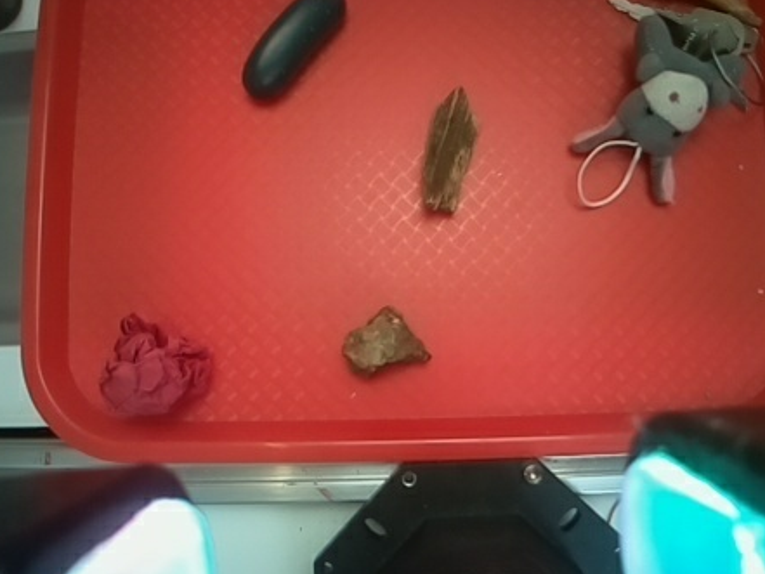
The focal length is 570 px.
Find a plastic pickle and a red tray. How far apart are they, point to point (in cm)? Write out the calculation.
Plastic pickle: at (294, 42), depth ≈ 28.7 cm
Red tray: at (241, 255), depth ≈ 29.5 cm
Gap across the image ≈ 11.2 cm
Depth gap = 29.5 - 28.7 = 0.8 cm
Distance = √(gap across the image² + depth gap²) = √(11.2² + 0.8²) = 11.2 cm
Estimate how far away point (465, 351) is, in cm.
29.3
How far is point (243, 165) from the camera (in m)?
0.30
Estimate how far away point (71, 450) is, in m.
0.29
